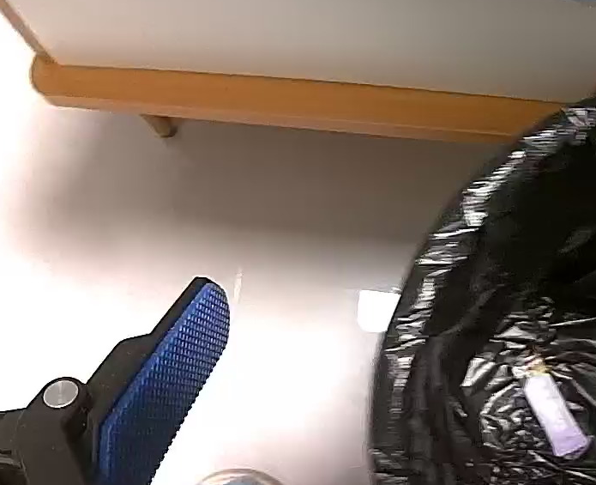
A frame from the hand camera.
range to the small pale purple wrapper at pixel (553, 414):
369mm
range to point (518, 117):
285mm
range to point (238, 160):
487mm
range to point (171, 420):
97mm
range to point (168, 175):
496mm
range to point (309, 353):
440mm
